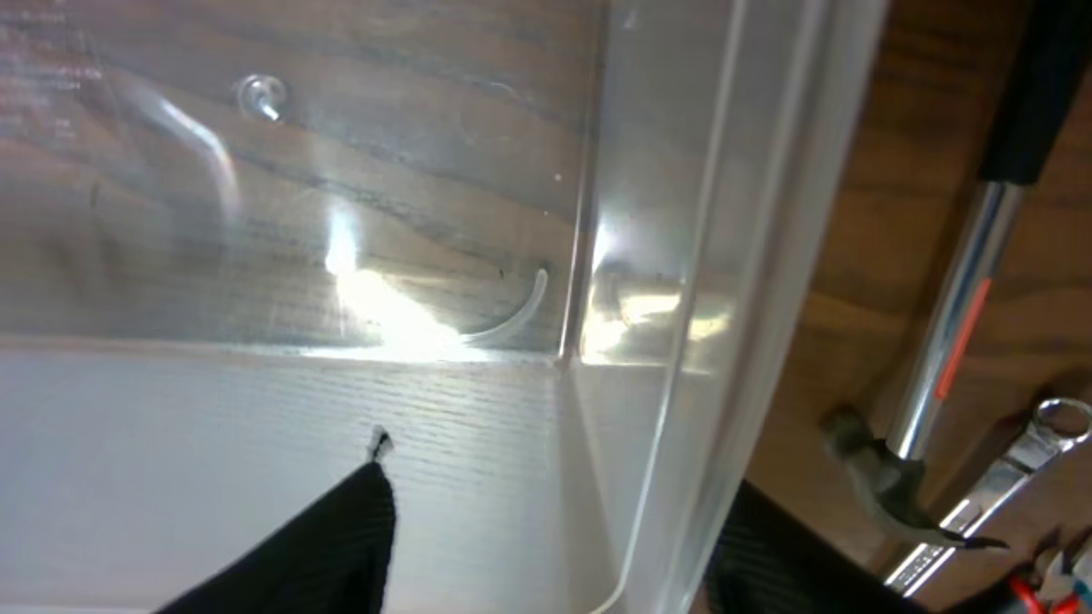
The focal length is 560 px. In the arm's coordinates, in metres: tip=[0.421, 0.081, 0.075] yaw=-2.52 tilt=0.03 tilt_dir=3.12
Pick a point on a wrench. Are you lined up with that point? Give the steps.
Wrench: pixel (1041, 444)
Spot straight below the gripper: (535, 295)
Offset right in the picture ≈ 0.173 m
Offset up in the picture ≈ -0.051 m
Picture right, in the arm's axes = (cos(yaw), sin(yaw)) = (cos(-2.52), sin(-2.52)) = (-0.813, -0.582)
Picture up, in the arm's axes = (-sin(yaw), cos(yaw)) = (0.582, -0.813)
Move = offset right × picture right + offset up × picture up = 0.173 × (-0.813, -0.582) + (-0.051) × (0.582, -0.813) = (-0.170, -0.059) m
Goal = tip + move = (0.421, 0.081) + (-0.170, -0.059) = (0.251, 0.022) m
Length of the move = √((-0.170)² + (-0.059)²) = 0.180 m
Lined up (within 0.02 m)? 0.180 ≥ 0.02, so no
